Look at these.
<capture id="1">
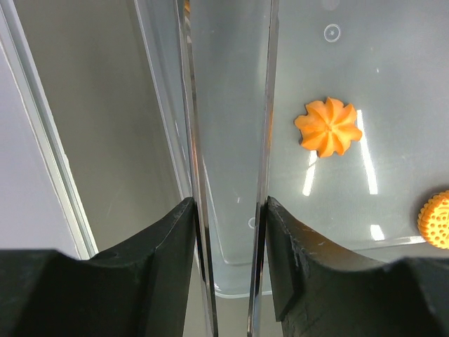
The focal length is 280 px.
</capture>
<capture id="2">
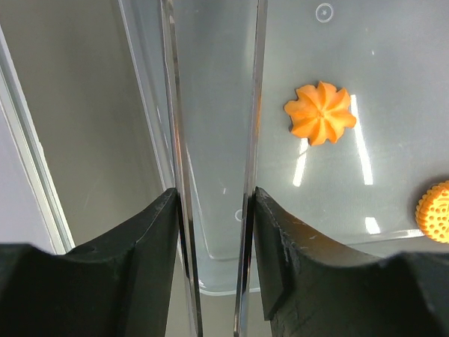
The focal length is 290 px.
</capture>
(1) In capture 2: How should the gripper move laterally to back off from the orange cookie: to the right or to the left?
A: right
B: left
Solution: B: left
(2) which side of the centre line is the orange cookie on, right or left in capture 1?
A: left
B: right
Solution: B: right
